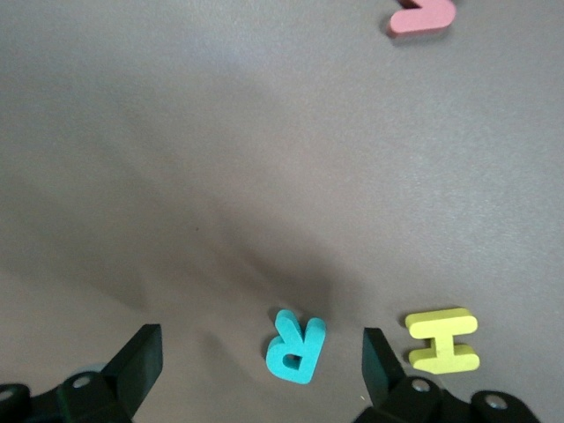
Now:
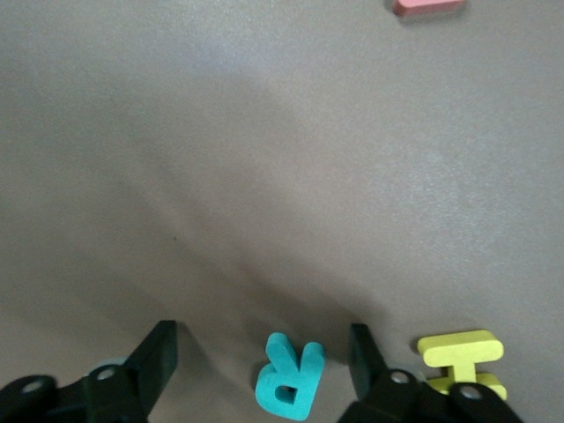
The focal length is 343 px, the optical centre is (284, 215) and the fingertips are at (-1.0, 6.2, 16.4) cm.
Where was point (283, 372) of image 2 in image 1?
[290, 343]
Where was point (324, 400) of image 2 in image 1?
[324, 367]
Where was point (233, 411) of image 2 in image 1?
[244, 374]
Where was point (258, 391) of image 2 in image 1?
[268, 359]
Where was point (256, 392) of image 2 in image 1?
[267, 359]
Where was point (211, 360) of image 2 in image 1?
[222, 330]
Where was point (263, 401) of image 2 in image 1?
[273, 367]
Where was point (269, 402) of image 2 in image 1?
[277, 368]
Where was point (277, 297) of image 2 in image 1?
[283, 278]
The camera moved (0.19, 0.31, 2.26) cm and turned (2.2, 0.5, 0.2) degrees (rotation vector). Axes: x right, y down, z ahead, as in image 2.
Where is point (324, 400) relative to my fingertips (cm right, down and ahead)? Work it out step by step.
Same point in image 1: (324, 367)
Lens distortion: small
With the camera's turn undone = (324, 367) rotated by (-2.2, -0.5, -0.2) degrees = (322, 383)
Parallax in y = 383 - 400 = -17 px
Pixels from centre = 383 - 215 = 168 px
Depth = (focal length * move down - pixels from centre * move ahead) / parallax = (343 * 0.31 - 168 * 2.26) / (-17) = (106.33 - 379.68) / (-17) = -273.35 / (-17) = 16.1 cm
Right of the camera = (x - centre x) * depth / focal length = (324 - 284) * 16.1 / 343 = 1.9 cm
Down from the camera = (y - centre y) * depth / focal length = (400 - 215) * 16.1 / 343 = 8.7 cm
From the fingertips = (right, down, depth) - fingertips = (1.9, 8.7, 16.1) - (-1.0, 6.2, 16.4) = (2.9, 2.5, -0.3) cm
Would the fingertips close on that exact spot? no
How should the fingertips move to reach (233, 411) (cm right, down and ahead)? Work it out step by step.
Same point in image 1: (244, 374)
Lens distortion: small
With the camera's turn undone = (244, 374) rotated by (-2.2, -0.5, -0.2) degrees = (241, 391)
Parallax in y = 391 - 411 = -20 px
Pixels from centre = 391 - 215 = 176 px
Depth = (focal length * move down - pixels from centre * move ahead) / parallax = (343 * 0.31 - 176 * 2.26) / (-20) = (106.33 - 397.76) / (-20) = -291.43 / (-20) = 14.6 cm
Right of the camera = (x - centre x) * depth / focal length = (233 - 284) * 14.6 / 343 = -2.2 cm
Down from the camera = (y - centre y) * depth / focal length = (411 - 215) * 14.6 / 343 = 8.3 cm
From the fingertips = (right, down, depth) - fingertips = (-2.2, 8.3, 14.6) - (-1.0, 6.2, 16.4) = (-1.2, 2.1, -1.8) cm
Would the fingertips close on that exact spot? no
